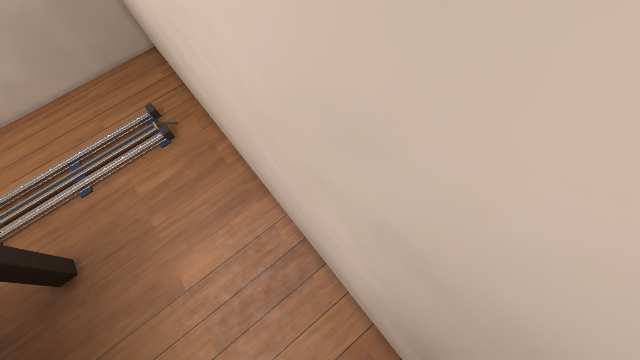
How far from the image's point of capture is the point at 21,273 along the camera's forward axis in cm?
100.3

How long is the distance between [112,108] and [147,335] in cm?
132.4

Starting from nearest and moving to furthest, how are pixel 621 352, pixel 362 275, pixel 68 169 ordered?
pixel 621 352
pixel 362 275
pixel 68 169

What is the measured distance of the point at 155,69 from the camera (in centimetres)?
175.9

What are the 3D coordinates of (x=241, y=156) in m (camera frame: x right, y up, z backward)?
(-0.405, 0.121, -1.394)

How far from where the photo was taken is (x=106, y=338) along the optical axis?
3.504 ft

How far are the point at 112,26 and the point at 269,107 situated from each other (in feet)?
6.741

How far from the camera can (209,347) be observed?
3.350ft

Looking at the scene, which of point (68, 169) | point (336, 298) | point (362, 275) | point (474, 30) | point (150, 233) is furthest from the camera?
point (68, 169)

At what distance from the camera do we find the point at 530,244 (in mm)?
82

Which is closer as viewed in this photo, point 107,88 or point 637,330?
point 637,330

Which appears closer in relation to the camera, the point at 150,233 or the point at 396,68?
the point at 396,68

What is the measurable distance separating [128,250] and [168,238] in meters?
0.184

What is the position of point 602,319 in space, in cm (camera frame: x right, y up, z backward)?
(8.0, -4.0, -7.7)

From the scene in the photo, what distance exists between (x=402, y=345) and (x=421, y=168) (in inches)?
25.86

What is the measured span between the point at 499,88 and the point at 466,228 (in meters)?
0.062

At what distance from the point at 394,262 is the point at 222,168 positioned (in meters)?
1.282

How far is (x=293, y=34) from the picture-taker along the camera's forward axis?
0.123 m

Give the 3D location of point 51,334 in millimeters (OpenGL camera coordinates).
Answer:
(-1085, -625, -1093)

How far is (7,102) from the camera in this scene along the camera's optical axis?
62.48 inches

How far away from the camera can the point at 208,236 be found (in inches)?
47.93

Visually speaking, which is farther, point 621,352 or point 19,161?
point 19,161

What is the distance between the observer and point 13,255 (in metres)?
0.982
